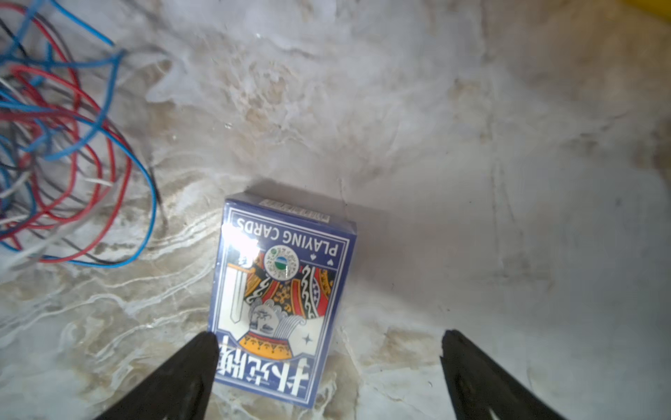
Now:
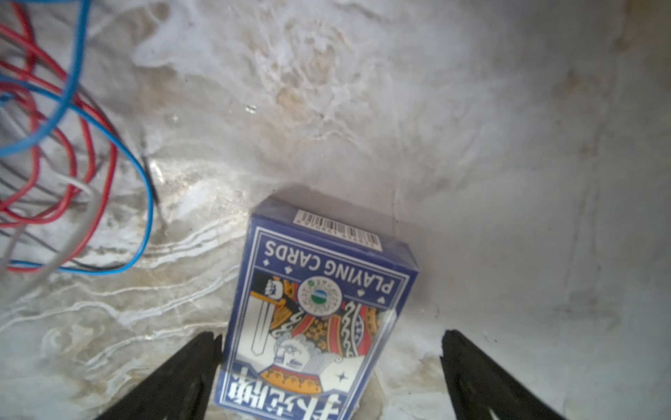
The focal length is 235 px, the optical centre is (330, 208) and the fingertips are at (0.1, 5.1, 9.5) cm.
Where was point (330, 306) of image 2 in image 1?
[290, 270]
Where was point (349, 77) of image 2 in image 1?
[296, 97]
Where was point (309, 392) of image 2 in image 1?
[281, 357]
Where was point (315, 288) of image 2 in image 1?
[277, 255]
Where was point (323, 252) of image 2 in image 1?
[281, 224]
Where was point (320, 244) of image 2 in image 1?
[278, 218]
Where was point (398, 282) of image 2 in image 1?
[341, 245]
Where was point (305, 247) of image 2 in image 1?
[266, 221]
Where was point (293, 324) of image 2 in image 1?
[262, 290]
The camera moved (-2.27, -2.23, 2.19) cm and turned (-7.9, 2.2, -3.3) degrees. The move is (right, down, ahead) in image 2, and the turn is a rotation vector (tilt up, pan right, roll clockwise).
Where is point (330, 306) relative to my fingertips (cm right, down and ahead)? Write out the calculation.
In image 1: (290, 270)
Lens distortion: small
With the camera's turn undone = (290, 270) rotated by (7.9, -2.2, 3.3) degrees = (279, 234)
Shift in y = 234 - 306 = -72 px
Pixels from centre = 234 - 208 = 26 px
Depth = (focal length * move down - pixels from centre * move ahead) / shift = (235 * (-2.23) - 26 * 2.19) / (-72) = (-524.05 - 56.94) / (-72) = -580.99 / (-72) = 8.1 cm
Right of the camera: about 0.0 cm
Down from the camera: about 3.1 cm
From the fingertips = (right, down, depth) - fingertips = (0.0, 3.1, 8.1) - (0.1, 5.1, 9.5) = (-0.1, -2.0, -1.4) cm
Is that point where the fingertips would close? no
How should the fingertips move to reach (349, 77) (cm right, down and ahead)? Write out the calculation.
In image 1: (296, 97)
Lens distortion: small
With the camera's turn undone = (296, 97) rotated by (7.9, -2.2, 3.3) degrees = (292, 51)
Shift in x = 292 - 349 = -57 px
Pixels from centre = 292 - 330 = -38 px
Depth = (focal length * move right - pixels from centre * move ahead) / shift = (235 * (-2.27) - (-38) * 2.19) / (-57) = (-533.45 - (-83.22)) / (-57) = -450.23 / (-57) = 7.9 cm
Right of the camera: about 0.6 cm
Down from the camera: about -4.1 cm
From the fingertips = (right, down, depth) - fingertips = (0.6, -4.1, 7.9) - (0.1, 5.1, 9.5) = (0.5, -9.2, -1.6) cm
Is that point where the fingertips would close? no
